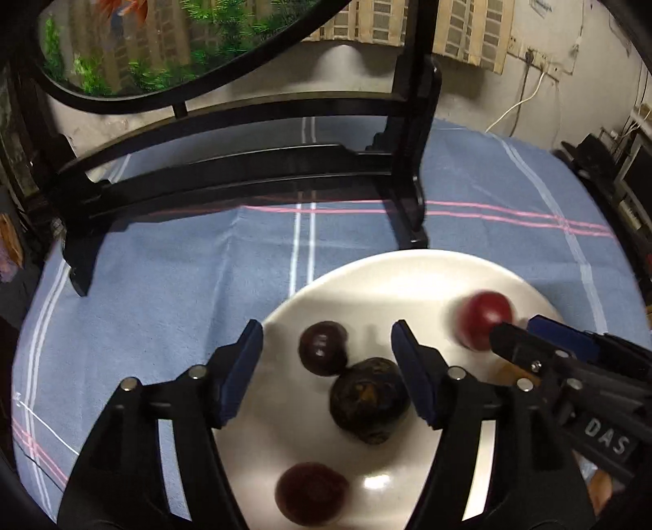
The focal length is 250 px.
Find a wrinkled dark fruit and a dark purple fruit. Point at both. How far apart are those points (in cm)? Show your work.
Wrinkled dark fruit: pixel (370, 400), depth ≈ 10.8 cm
Dark purple fruit: pixel (322, 343), depth ≈ 12.7 cm
Offset in the image plane ≈ 3.5 cm
Depth offset = 12.7 - 10.8 = 1.9 cm
Distance = √(offset in the image plane² + depth offset²) = √(3.5² + 1.9²) = 4.0 cm
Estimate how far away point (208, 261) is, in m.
0.187
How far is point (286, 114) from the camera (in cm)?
14.9
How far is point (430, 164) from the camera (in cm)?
25.2
